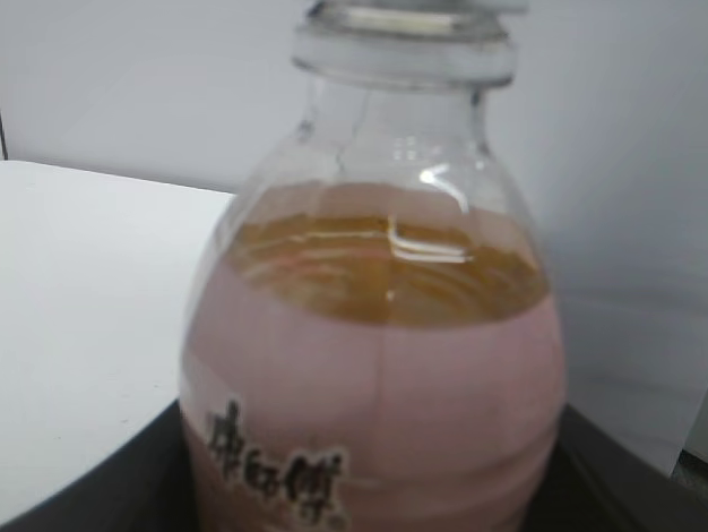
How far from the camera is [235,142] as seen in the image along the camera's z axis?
57.8 cm

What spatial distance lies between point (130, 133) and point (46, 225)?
162mm

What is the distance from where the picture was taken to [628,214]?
0.488m

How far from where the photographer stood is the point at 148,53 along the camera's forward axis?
0.558 m

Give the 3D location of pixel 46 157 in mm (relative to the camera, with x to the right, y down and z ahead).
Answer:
(-358, -126, 649)

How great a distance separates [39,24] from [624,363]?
2.251 ft

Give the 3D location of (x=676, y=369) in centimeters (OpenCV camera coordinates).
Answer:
(30.8, 9.8, 54.0)

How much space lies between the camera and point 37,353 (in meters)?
0.322

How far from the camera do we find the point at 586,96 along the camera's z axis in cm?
45.6

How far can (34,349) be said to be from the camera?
0.326 m

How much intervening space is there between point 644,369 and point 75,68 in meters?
0.655

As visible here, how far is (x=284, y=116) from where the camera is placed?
55.1 cm

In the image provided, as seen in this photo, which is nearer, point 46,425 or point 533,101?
point 46,425

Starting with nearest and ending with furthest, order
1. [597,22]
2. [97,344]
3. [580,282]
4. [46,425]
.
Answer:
[46,425], [97,344], [597,22], [580,282]

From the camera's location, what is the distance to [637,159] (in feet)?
1.528

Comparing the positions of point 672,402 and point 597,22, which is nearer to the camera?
point 597,22

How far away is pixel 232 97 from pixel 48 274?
250mm

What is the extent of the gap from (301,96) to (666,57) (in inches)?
12.30

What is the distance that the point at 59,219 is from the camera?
1.666ft

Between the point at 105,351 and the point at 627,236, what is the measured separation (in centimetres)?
42.8

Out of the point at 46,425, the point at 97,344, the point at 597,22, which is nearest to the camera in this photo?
the point at 46,425

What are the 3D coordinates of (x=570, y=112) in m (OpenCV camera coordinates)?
(0.181, -0.128, 0.464)

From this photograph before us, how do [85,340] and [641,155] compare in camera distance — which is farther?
[641,155]
